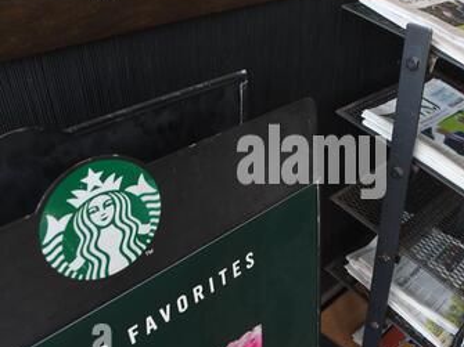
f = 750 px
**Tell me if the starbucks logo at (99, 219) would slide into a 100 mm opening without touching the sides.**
no

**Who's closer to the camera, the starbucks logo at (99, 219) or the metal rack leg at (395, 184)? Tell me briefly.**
The starbucks logo, I think.

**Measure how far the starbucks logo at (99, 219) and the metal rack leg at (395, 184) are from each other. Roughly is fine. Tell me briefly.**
581 mm or so.

